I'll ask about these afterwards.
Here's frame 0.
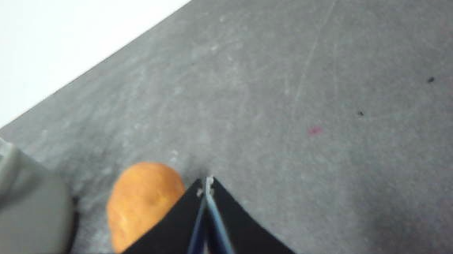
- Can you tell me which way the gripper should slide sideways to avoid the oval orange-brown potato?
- right
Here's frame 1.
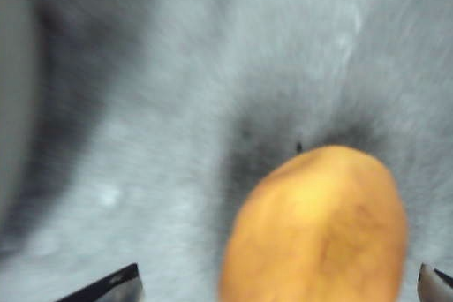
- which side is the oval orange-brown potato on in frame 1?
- right
